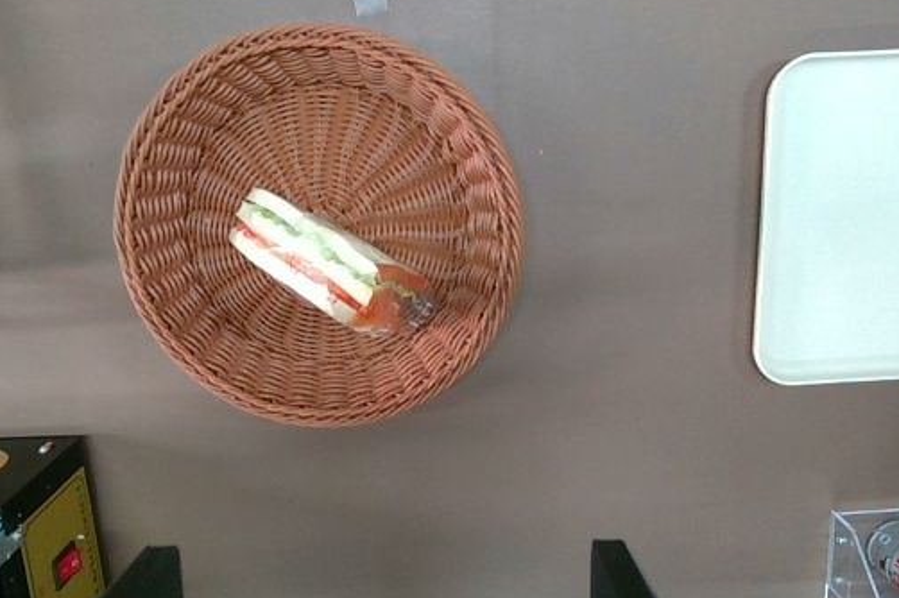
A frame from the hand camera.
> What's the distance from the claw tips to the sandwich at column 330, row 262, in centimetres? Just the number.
31.3
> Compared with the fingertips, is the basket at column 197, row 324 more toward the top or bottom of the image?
top
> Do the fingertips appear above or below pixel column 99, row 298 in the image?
below
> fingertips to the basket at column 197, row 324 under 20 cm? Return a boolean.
false
